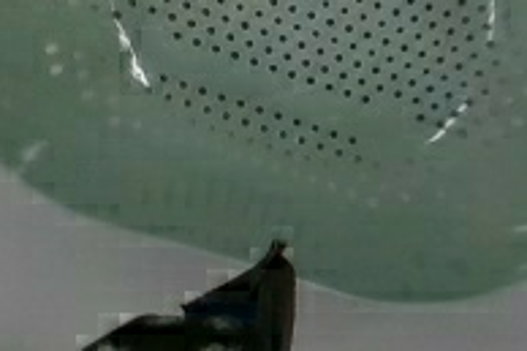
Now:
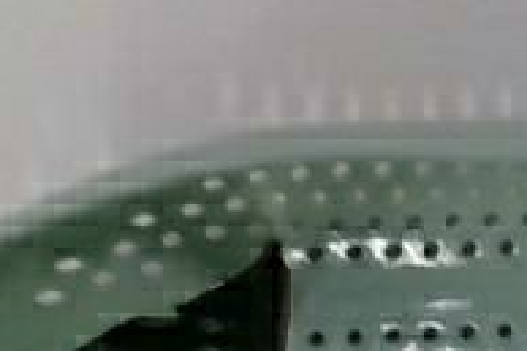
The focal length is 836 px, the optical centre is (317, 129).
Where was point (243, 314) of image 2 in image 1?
on the gripper
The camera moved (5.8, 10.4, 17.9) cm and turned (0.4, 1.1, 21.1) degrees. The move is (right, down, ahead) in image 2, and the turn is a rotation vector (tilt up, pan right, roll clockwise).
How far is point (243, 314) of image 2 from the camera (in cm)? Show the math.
In image 1: it moves with the camera, so can't triangulate
Depth: about 12.7 cm
